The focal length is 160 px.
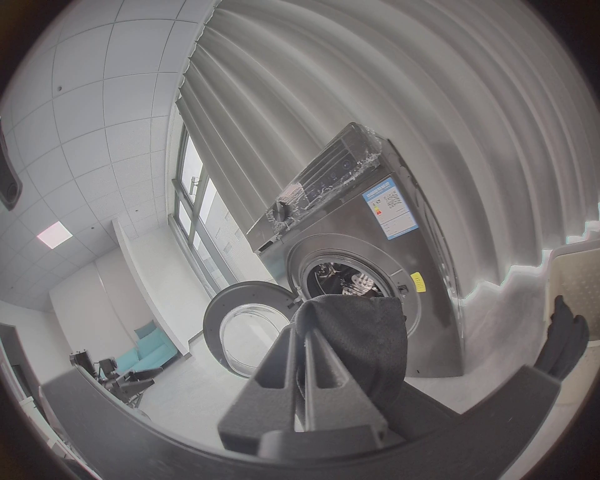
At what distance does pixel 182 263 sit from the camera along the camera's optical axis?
3283mm

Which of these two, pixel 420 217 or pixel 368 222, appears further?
pixel 368 222

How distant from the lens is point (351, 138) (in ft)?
0.891

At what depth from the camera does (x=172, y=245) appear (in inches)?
129.08

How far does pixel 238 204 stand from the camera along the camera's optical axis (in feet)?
4.101

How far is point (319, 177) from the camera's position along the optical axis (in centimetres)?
34.9

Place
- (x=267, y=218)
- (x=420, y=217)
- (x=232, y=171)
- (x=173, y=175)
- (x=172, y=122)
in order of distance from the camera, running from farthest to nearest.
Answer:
(x=173, y=175) > (x=172, y=122) > (x=232, y=171) > (x=267, y=218) > (x=420, y=217)

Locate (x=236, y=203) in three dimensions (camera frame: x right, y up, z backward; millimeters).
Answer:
(-522, 295, -1260)

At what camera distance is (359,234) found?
1.158ft

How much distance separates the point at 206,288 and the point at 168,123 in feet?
10.899

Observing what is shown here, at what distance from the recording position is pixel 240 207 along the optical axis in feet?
4.117

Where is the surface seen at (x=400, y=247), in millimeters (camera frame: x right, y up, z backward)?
(207, -17, -305)

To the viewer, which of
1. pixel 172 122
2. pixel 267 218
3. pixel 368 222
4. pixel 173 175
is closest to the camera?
pixel 368 222

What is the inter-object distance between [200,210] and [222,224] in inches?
25.48

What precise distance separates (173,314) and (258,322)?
11.624 ft

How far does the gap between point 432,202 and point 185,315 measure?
4.208 meters

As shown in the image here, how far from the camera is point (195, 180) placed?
6.494ft

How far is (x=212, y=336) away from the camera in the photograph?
0.546m

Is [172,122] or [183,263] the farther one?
[183,263]

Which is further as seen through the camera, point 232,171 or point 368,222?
point 232,171

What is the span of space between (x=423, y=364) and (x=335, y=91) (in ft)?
3.752

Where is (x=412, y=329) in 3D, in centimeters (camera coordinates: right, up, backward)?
(31.2, -25.1, -36.2)

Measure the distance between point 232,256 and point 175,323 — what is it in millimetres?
2159
